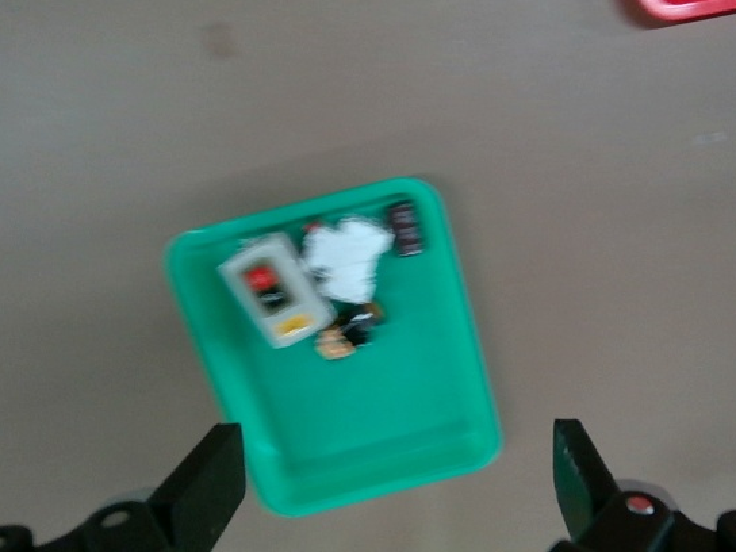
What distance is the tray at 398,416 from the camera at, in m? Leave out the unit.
0.575

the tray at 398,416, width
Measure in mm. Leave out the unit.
267

